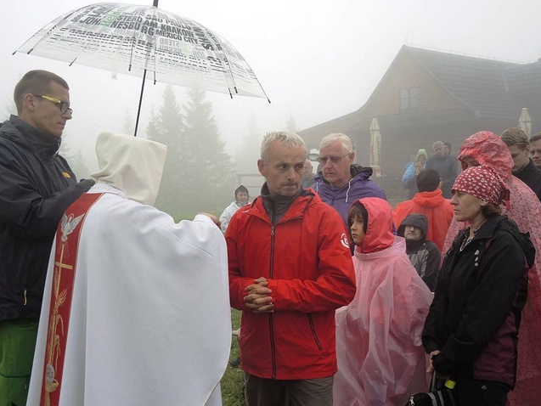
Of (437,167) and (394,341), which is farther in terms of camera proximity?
(437,167)

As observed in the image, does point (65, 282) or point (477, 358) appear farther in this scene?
point (477, 358)

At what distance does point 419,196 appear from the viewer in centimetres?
545

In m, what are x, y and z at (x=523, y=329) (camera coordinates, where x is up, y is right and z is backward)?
(-0.84, 1.68, -3.39)

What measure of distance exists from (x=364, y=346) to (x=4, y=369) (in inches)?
87.9

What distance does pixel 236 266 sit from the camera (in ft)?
10.1

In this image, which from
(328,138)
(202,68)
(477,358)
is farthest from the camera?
(328,138)

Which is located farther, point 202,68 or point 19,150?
point 202,68

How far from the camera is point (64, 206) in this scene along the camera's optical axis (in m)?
2.54

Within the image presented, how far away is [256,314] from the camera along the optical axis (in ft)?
9.60

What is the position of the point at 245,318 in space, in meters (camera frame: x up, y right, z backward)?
(-0.68, -0.15, -3.01)

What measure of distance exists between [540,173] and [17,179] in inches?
153

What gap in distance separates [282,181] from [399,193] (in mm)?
18147

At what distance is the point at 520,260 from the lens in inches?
112

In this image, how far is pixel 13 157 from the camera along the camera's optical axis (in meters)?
2.65

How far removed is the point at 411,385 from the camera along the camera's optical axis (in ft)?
11.4

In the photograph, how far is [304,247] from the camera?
2.87 m

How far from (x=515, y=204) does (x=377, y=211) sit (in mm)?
931

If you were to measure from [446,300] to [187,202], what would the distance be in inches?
1690

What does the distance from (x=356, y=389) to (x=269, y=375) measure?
37.0 inches

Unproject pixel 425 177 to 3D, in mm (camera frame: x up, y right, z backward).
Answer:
(276, 1647, -5453)

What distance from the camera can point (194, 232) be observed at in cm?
250

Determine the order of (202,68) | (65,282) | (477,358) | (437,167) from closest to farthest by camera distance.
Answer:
1. (65,282)
2. (477,358)
3. (202,68)
4. (437,167)
